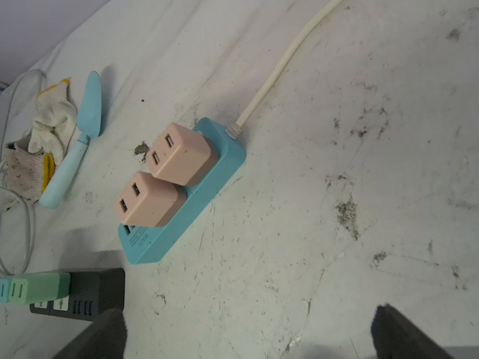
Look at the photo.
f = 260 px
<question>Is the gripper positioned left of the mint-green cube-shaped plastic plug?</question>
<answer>no</answer>
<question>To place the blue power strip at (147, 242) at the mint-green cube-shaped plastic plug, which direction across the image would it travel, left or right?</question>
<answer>left</answer>
